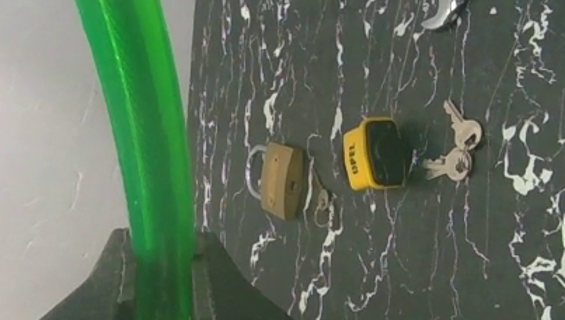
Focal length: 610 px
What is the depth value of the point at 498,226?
approximately 37.1 cm
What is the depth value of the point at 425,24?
approximately 42.6 cm
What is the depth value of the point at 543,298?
approximately 34.4 cm
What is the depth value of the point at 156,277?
approximately 11.8 cm
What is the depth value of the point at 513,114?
approximately 36.7 cm
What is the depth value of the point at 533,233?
approximately 35.0 cm
